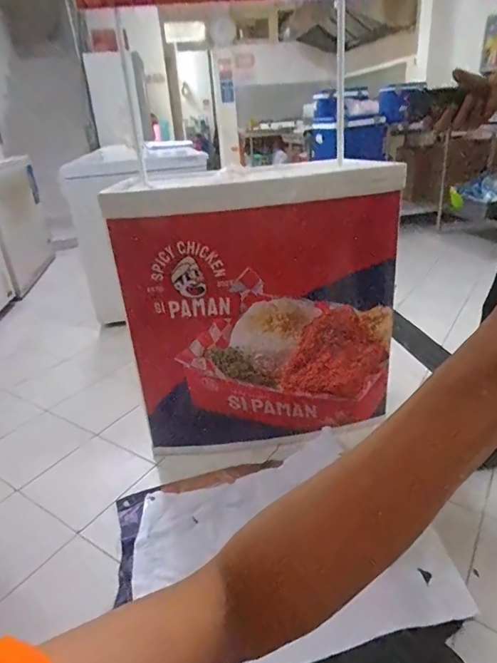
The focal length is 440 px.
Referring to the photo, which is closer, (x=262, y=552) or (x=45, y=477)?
(x=262, y=552)

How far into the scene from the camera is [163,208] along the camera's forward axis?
4.718ft

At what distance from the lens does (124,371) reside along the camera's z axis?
1.89 meters

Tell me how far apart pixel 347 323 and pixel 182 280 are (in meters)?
0.50

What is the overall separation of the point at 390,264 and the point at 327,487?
1.09m

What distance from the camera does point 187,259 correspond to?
3.802ft

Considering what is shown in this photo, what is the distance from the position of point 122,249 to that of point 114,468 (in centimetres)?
73.3

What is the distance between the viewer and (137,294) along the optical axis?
4.057 feet

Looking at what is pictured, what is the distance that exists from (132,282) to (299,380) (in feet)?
1.89

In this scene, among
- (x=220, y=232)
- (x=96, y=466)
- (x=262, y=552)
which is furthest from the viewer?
(x=96, y=466)

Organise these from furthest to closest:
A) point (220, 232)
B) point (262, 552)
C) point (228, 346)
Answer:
point (228, 346)
point (220, 232)
point (262, 552)

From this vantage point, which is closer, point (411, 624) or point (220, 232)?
point (411, 624)

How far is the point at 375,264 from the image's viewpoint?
4.073ft

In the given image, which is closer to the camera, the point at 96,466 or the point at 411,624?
the point at 411,624

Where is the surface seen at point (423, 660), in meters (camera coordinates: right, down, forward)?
(0.328, 0.616, 0.820)

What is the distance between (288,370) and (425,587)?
0.65 metres

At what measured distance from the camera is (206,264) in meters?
1.18

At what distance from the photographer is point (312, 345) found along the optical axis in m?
1.32

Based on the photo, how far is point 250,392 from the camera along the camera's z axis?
4.474 feet

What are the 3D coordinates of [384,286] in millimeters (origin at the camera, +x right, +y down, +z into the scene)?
(395, -129, 1267)

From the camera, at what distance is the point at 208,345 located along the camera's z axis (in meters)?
1.28

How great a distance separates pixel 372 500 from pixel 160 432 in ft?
4.10

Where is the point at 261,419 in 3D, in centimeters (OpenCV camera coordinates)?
(4.2, 28.3, 140.8)
